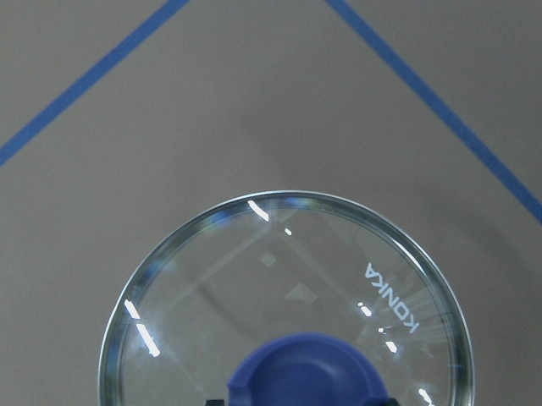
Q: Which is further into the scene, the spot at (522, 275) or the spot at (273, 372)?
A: the spot at (522, 275)
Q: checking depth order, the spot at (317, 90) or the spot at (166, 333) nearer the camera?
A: the spot at (166, 333)
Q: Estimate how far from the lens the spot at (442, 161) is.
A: approximately 27.7 cm
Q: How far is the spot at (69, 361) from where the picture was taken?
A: approximately 26.9 cm
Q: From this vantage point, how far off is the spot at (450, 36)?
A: approximately 28.0 cm
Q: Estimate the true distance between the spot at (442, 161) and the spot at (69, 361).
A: approximately 29.4 cm
